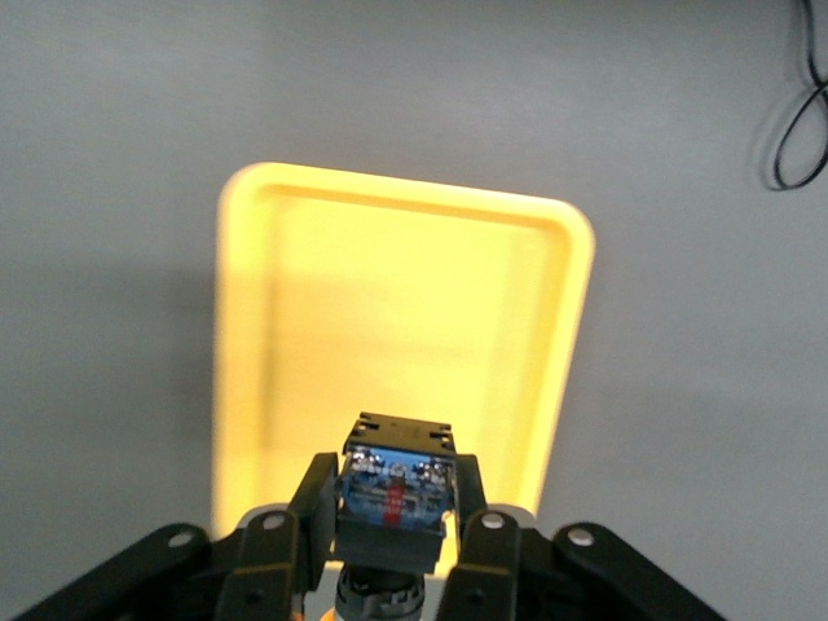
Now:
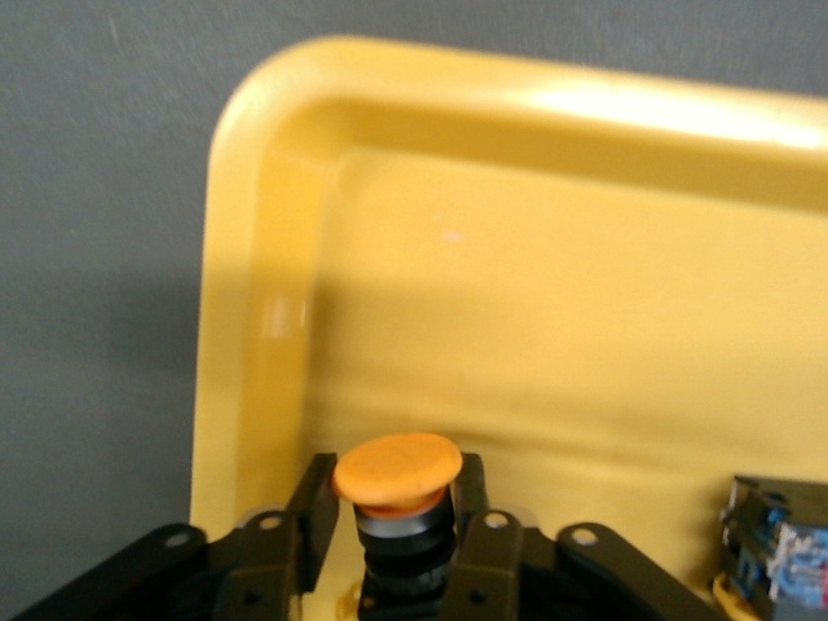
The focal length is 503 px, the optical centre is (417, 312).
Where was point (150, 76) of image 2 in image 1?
[185, 166]
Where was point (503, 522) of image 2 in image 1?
on the gripper
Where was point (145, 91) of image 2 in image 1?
[183, 172]
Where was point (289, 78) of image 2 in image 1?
[251, 178]
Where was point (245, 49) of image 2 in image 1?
[228, 154]
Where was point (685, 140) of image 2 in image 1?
[404, 198]
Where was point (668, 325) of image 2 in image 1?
[415, 268]
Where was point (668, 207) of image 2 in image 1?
[411, 220]
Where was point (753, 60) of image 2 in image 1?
[438, 161]
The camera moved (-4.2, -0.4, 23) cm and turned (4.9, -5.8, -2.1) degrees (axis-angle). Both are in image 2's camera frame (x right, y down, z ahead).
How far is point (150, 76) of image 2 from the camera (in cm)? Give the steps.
Match in image 1: (185, 166)
Lens distortion: small
With the camera's turn undone = (185, 166) rotated by (-4.9, 5.8, 2.1) degrees = (253, 209)
Disparity in y = 209 − 76 = 133 px
Pixels from centre = 209 − 312 = -103 px
Depth = (focal length × move down − pixels from centre × move ahead) ÷ disparity = (503 × (-0.4) − (-103) × 23) ÷ 133 = (-201.2 − (-2369)) ÷ 133 = 2167.8 ÷ 133 = 16.3 cm
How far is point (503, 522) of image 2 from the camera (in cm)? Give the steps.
Match in image 1: it moves with the camera, so can't triangulate
Depth ≈ 11.6 cm
